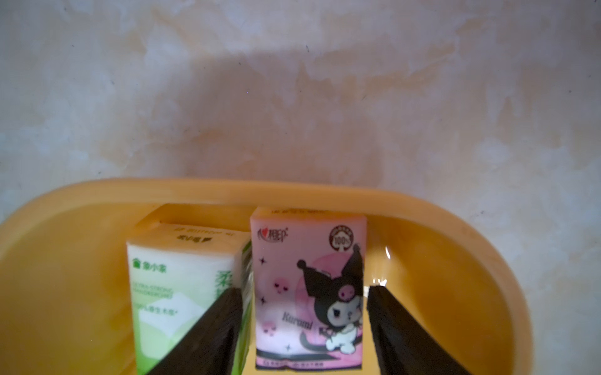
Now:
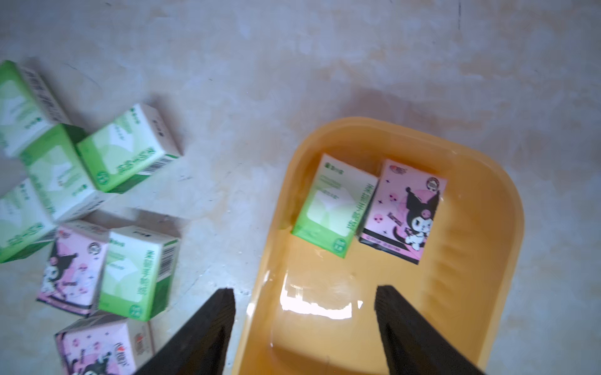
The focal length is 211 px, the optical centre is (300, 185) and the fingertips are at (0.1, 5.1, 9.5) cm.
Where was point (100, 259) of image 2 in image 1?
out of view
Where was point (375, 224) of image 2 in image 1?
[268, 340]
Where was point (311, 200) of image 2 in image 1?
[138, 328]
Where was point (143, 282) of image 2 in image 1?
out of view
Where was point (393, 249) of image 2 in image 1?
[311, 366]
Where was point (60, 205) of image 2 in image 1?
out of view
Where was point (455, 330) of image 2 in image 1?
out of view
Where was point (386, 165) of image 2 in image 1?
[252, 231]
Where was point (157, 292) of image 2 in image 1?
out of view
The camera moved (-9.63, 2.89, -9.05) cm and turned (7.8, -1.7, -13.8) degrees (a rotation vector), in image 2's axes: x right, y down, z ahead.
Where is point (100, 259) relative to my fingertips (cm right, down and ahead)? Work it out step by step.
Match in image 1: out of view, so can't triangulate
Estimated depth ≈ 20.1 cm
Right of the camera ≈ -19.2 cm
Down from the camera ≈ 6.6 cm
From the fingertips = (right, down, depth) - fingertips = (-19.2, 6.6, 20.1) - (0.1, 5.1, 9.5) = (-19.3, 1.5, 10.6) cm
Between the fingers? no
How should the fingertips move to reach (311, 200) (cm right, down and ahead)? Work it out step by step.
Match in image 1: (138, 328)
Lens distortion: small
Corrected for the turn = (138, 328) rotated by (-7.8, 1.7, 13.8) degrees = (98, 322)
Disparity in x = 98 - 311 = -213 px
Pixels from centre = 98 - 300 = -202 px
Depth = (focal length × move right - pixels from centre × move ahead) / disparity = (211 × (-9.63) - (-202) × (-9.05)) / (-213) = (-2031.93 - 1828.1) / (-213) = -3860.03 / (-213) = 18.1 cm
Right of the camera = (x - centre x) × depth / focal length = (311 - 300) × 18.1 / 211 = 0.9 cm
Down from the camera = (y - centre y) × depth / focal length = (200 - 185) × 18.1 / 211 = 1.3 cm
From the fingertips = (right, down, depth) - fingertips = (0.9, 1.3, 18.1) - (0.1, 5.1, 9.5) = (0.8, -3.8, 8.6) cm
Between the fingers? no
